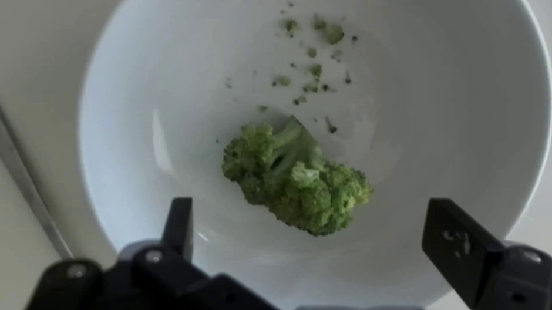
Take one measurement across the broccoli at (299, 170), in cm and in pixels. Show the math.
Actual size ≈ 3.7 cm
Endpoints: (268, 209), (319, 146)
Size in the image = sqrt((319 - 268)^2 + (209 - 146)^2) = 81 px
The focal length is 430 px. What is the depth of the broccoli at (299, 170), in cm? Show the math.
Distance from the camera = focal length * actual size / size in the image = 430 * 3.7 / 81 = 19.6 cm
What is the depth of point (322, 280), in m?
0.230
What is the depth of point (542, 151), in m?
0.168
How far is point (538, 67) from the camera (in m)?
0.157
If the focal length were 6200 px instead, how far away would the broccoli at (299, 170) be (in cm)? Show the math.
Distance from the camera = focal length * actual size / size in the image = 6200 * 3.7 / 81 = 283.2 cm
